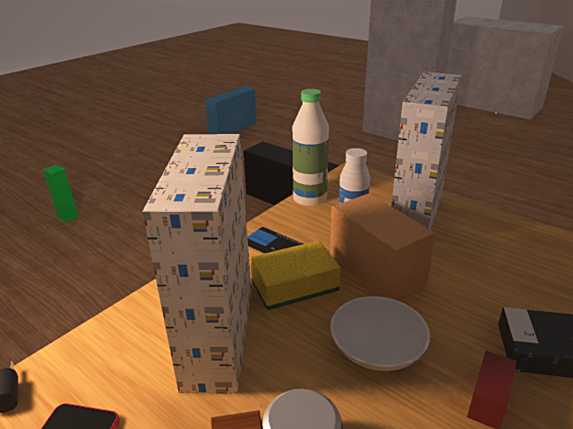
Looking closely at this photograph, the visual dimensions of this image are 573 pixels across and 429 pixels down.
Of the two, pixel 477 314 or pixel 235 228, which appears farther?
pixel 477 314

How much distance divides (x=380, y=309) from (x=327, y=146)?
0.311 meters

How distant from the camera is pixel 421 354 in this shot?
1.677 feet

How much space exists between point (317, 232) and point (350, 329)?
0.719 ft

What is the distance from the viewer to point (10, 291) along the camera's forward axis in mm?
1807

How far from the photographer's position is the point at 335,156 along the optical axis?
2.771m

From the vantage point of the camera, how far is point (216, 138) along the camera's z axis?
0.522m

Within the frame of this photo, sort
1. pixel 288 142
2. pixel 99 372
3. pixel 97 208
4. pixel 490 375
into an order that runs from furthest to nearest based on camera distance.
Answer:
pixel 288 142
pixel 97 208
pixel 99 372
pixel 490 375

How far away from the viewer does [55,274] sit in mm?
1889

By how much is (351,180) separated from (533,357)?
32.5 centimetres

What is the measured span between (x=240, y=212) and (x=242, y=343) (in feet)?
0.484

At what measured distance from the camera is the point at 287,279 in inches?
23.72

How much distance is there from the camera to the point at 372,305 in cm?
58.9

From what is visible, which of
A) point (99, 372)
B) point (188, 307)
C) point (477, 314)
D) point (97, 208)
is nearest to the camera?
point (188, 307)

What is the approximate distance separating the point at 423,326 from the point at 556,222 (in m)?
1.903

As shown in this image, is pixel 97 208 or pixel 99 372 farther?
pixel 97 208

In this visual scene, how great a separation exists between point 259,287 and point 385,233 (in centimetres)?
17.4

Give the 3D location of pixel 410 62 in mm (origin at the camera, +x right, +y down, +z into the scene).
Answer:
(681, -838, 2688)

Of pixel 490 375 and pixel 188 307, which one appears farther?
pixel 490 375

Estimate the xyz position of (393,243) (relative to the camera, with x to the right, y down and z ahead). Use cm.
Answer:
(12.8, 3.5, 58.7)

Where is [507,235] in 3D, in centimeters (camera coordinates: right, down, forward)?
(33.7, 3.2, 74.8)

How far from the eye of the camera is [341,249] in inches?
26.63

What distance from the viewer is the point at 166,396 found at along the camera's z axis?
19.93 inches
